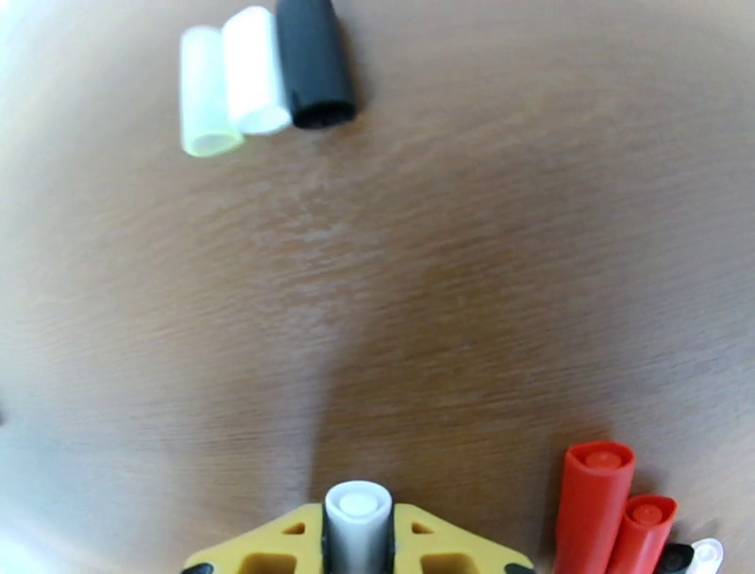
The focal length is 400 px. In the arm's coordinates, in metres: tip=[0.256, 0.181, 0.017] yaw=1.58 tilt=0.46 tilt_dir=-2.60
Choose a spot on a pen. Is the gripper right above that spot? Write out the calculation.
Pen: at (358, 506)
Going straight down, the gripper lands at: (378, 512)
Gap right in the picture ≈ -0.002 m
Gap up in the picture ≈ 0.008 m
Picture right, in the arm's axes = (cos(yaw), sin(yaw)) = (cos(1.58), sin(1.58)) = (-0.009, 1.000)
Picture up, in the arm's axes = (-sin(yaw), cos(yaw)) = (-1.000, -0.009)
Move = gap right × picture right + gap up × picture up = -0.002 × (-0.009, 1.000) + 0.008 × (-1.000, -0.009) = (-0.008, -0.002) m
Goal = tip + move = (0.256, 0.181) + (-0.008, -0.002) = (0.248, 0.179) m
Distance to move = √((-0.008)² + (-0.002)²) = 0.008 m
Lined up (within 0.02 m)? 0.008 < 0.02, so yes
